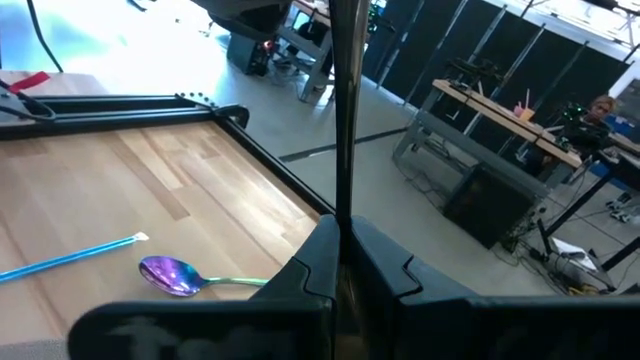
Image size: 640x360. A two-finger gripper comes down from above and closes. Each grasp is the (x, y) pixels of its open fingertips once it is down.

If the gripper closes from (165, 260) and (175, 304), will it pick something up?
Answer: Yes

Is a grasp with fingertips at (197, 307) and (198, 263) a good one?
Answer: No

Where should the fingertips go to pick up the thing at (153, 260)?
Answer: [[177, 313], [182, 256]]

